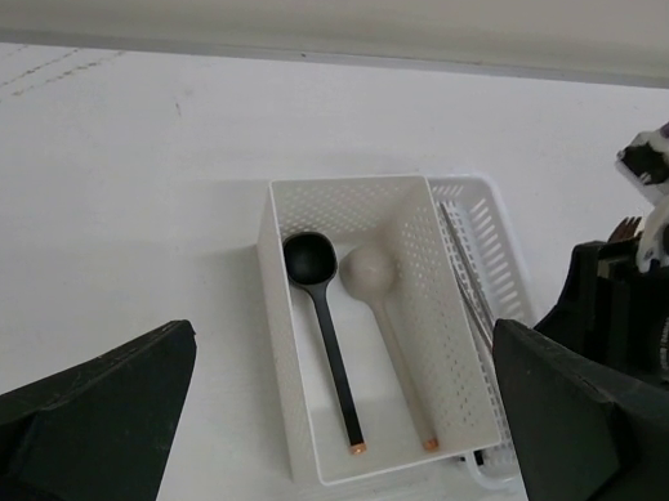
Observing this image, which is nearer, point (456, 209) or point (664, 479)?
point (664, 479)

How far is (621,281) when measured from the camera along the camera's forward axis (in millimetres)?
257

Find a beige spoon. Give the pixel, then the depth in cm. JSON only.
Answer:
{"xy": [389, 334], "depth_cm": 42.2}

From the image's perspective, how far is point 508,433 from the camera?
0.417 metres

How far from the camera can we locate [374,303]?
431mm

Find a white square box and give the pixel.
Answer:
(276, 347)

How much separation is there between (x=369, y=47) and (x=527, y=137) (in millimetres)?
208

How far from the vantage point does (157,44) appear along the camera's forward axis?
1.682ft

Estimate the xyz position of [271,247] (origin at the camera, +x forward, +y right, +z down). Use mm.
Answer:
(359, -44, -1)

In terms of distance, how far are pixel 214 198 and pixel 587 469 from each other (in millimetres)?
398

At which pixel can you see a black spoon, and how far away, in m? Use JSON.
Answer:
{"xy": [328, 334], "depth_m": 0.394}

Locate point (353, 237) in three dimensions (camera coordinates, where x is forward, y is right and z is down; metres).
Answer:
(0.451, 0.018, -0.011)

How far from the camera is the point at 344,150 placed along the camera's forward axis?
1.643 feet

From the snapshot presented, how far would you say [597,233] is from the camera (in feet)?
1.743

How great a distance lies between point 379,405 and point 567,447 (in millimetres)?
315

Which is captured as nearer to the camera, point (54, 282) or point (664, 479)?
point (664, 479)

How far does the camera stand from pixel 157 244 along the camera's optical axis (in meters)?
0.417

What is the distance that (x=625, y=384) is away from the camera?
89 millimetres

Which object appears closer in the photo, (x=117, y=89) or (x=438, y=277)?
(x=438, y=277)

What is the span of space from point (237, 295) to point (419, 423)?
179 millimetres
